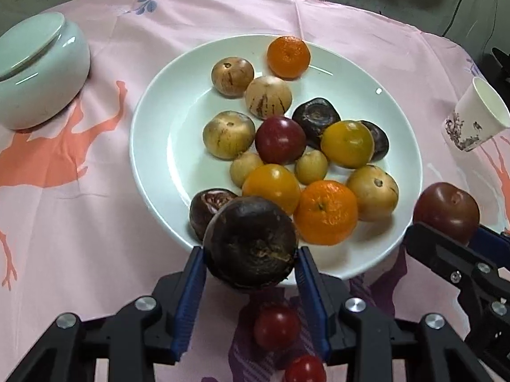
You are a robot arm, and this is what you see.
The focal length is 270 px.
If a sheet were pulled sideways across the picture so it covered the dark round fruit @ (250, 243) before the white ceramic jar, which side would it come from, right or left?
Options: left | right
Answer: right
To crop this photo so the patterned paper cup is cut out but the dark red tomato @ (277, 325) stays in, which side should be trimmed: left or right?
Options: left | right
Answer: right
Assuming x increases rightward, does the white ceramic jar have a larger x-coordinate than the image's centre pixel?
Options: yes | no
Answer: no
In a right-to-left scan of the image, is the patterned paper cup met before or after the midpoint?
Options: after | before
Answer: before
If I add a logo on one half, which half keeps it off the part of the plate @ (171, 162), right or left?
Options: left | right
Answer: right
